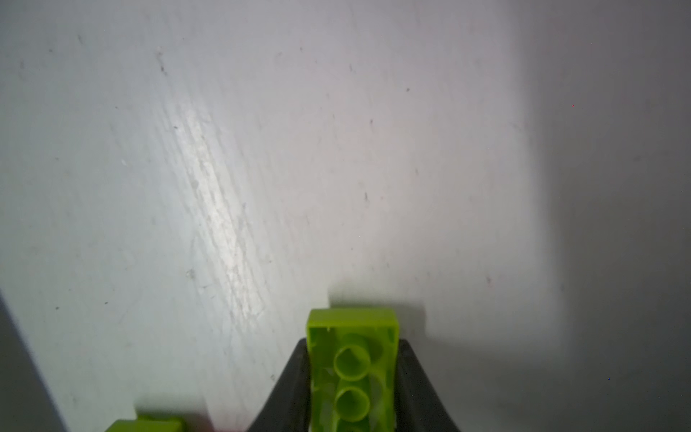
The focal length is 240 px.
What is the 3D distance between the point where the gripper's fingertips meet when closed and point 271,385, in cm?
4.1

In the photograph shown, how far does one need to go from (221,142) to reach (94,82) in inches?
2.02

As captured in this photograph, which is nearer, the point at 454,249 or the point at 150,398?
the point at 454,249

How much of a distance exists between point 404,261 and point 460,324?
0.03 m

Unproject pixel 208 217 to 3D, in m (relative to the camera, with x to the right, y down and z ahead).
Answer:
(-0.055, 0.001, 0.095)

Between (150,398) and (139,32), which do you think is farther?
(150,398)

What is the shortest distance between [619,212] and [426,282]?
0.229 ft

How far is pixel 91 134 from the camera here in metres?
0.09

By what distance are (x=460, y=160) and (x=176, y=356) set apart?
14.0 centimetres

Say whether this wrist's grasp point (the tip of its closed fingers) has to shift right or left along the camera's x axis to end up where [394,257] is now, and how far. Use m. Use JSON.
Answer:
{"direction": "right", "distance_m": 0.018}

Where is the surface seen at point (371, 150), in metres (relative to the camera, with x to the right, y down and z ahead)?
(0.008, -0.021, 0.086)

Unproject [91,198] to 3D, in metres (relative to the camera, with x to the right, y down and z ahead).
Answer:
(-0.103, -0.006, 0.097)

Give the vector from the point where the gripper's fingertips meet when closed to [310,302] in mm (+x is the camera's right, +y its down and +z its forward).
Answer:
(-15, -17, 4)

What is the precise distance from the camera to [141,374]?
0.11m

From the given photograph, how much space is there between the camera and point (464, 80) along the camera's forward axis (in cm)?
8.0

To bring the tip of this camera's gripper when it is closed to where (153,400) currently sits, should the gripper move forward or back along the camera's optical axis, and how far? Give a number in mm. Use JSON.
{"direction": "forward", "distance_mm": 17}

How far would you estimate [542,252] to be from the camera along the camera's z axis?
8.8 centimetres

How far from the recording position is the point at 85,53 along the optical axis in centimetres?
8.8

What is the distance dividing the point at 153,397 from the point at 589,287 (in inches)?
7.42

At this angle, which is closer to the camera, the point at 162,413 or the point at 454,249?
the point at 454,249

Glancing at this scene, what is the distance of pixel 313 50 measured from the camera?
0.268 ft

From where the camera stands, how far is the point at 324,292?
9.7 cm

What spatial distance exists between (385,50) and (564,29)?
0.184ft

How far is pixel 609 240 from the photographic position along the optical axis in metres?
0.09

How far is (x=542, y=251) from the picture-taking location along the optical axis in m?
0.09
